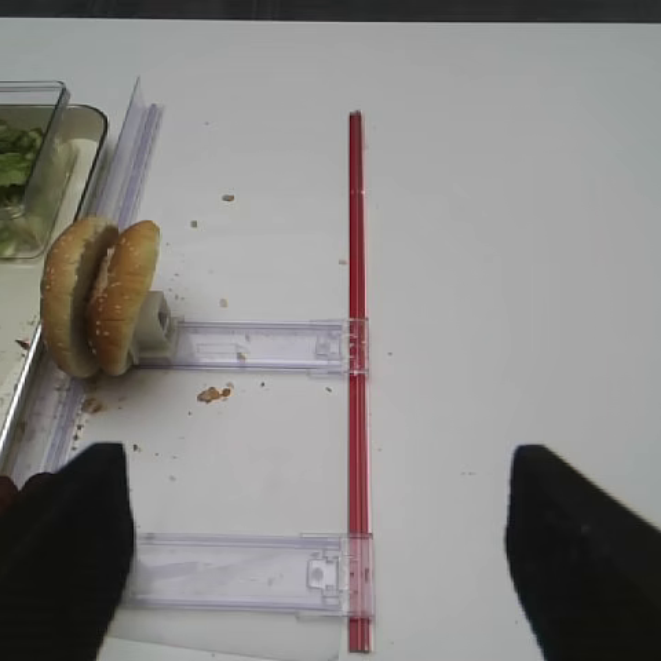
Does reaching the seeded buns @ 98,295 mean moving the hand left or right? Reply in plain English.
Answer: With respect to the fingers, the seeded buns @ 98,295 are located on the left.
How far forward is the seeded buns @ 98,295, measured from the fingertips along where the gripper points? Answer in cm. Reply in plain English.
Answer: Along the tool axis, the seeded buns @ 98,295 sit beyond the tool tip by 22.3 centimeters.
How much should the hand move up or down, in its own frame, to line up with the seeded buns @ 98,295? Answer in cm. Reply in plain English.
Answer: The TCP, moving up or down in the tool frame to center on the seeded buns @ 98,295, needs to go 4.5 centimeters down.
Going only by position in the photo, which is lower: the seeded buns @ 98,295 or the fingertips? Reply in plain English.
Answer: In the photo, the fingertips appear lower than the seeded buns @ 98,295.
